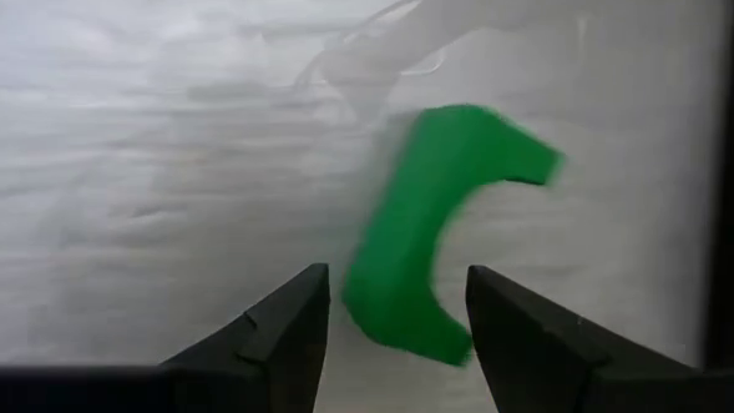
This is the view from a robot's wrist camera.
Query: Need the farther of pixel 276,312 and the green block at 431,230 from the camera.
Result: The green block at 431,230
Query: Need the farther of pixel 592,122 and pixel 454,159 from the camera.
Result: Pixel 592,122
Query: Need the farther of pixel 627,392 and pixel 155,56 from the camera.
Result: Pixel 155,56
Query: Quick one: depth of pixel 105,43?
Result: 4.0 inches
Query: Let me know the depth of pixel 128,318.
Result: 4.4 inches
